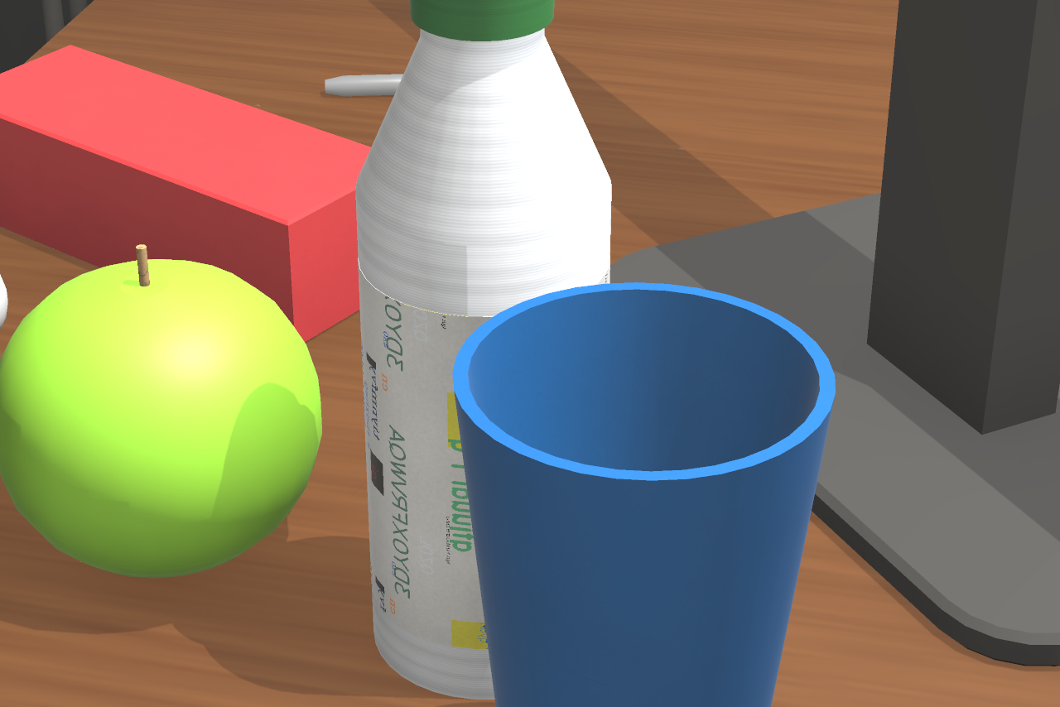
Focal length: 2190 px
1. Out of the bottle at x=437, y=265 and the block at x=180, y=181, which one is the farther away?
A: the block
B: the bottle
A
2. Is the spot at pixel x=604, y=531 more distant from the camera than 60 centimeters?
A: Yes
B: No
B
3. Report the depth value at the spot at pixel x=99, y=190.
A: 68 centimeters
B: 35 centimeters
A
